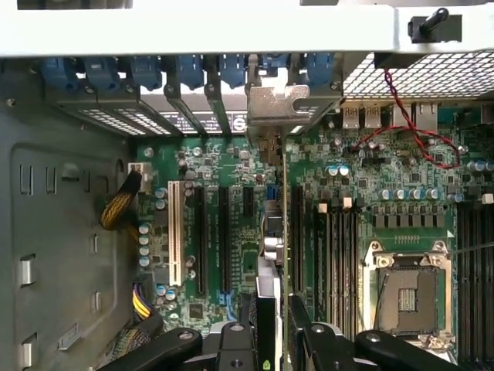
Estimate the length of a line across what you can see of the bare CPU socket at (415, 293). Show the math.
Real span ≈ 7.8 cm
Edges: (363, 294), (452, 293)
Apparent span = √((452 - 363)² + (294 - 293)²) = 89 px
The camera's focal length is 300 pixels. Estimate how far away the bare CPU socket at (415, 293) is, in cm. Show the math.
Distance = focal length · real span / apparent span = 300 · 7.8 / 89 = 26.3 cm
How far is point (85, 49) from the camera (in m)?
0.110
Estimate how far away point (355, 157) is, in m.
0.260
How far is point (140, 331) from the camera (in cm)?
19.1
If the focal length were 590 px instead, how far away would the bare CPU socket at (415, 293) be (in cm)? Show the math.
Distance = focal length · real span / apparent span = 590 · 7.8 / 89 = 51.7 cm
